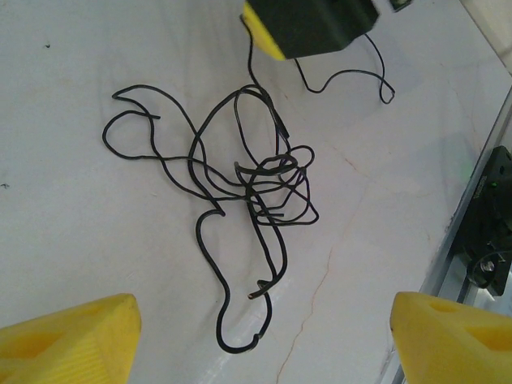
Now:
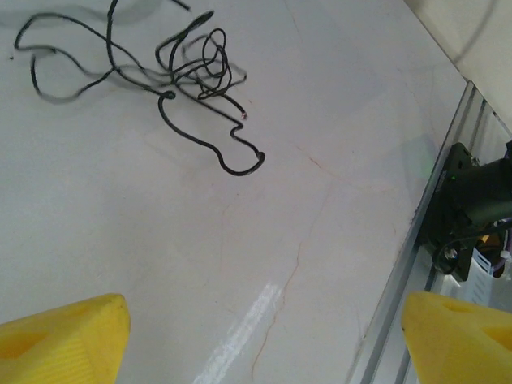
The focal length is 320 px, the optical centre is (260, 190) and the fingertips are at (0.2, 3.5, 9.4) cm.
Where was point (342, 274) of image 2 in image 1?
[373, 283]
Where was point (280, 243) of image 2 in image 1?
[310, 249]
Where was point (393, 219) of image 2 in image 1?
[427, 226]
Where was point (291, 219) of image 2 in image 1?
[323, 223]
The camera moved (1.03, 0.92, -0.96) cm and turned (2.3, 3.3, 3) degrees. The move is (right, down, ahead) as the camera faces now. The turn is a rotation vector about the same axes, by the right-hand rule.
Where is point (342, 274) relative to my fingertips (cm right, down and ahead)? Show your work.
Same point in image 1: (373, 283)
Lens distortion: small
Corrected for the turn = (373, 283) rotated by (-2.3, -3.3, -3) degrees = (359, 290)
Parallax in x = 359 - 342 = 17 px
Pixels from centre = 359 - 260 = 99 px
Depth = (focal length · move right - pixels from centre · move ahead) / parallax = (320 · 1.03 - 99 · (-0.96)) / 17 = (329.6 - (-95.04)) / 17 = 424.64 / 17 = 25.0 cm
Right of the camera = (x - centre x) · depth / focal length = (342 - 260) · 25.0 / 320 = 6.4 cm
Down from the camera = (y - centre y) · depth / focal length = (274 - 190) · 25.0 / 320 = 6.6 cm
From the fingertips = (right, down, depth) - fingertips = (6.4, 6.6, 25.0) - (0.2, 3.5, 9.4) = (6.2, 3.1, 15.6) cm
Would closing now pinch that exact spot? no
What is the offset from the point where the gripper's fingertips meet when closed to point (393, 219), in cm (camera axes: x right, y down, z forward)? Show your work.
Same point in image 1: (427, 226)
Lens distortion: small, but the parallax is too slight for a reliable depth
Depth by eye ≈ 30.9 cm
Right of the camera = (x - centre x) · depth / focal length = (393 - 260) · 30.9 / 320 = 12.8 cm
Down from the camera = (y - centre y) · depth / focal length = (219 - 190) · 30.9 / 320 = 2.8 cm
From the fingertips = (right, down, depth) - fingertips = (12.8, 2.8, 30.9) - (0.2, 3.5, 9.4) = (12.6, -0.7, 21.5) cm
Would closing now pinch that exact spot? no
